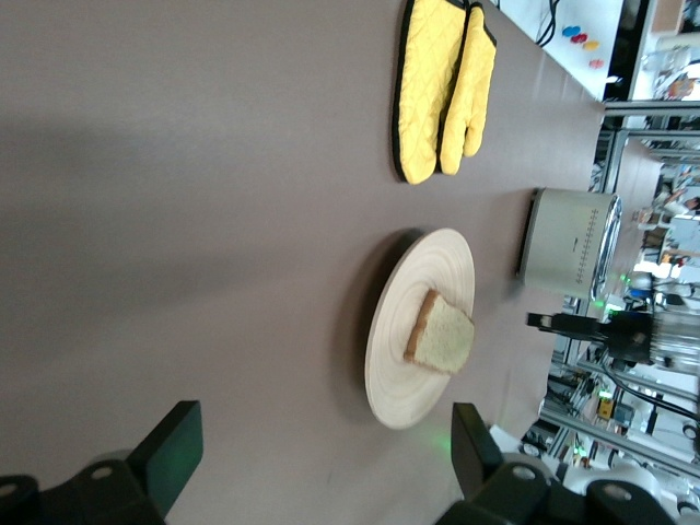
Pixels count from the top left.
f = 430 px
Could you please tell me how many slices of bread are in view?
There is one slice of bread in view.
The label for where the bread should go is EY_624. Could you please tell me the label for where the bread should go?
It is EY_624.
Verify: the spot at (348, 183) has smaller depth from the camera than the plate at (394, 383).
yes
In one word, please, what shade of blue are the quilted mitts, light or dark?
Yellow
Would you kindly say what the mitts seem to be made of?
They seem to be made of quilted fabric.
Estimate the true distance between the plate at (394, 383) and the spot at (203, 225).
15.8 in
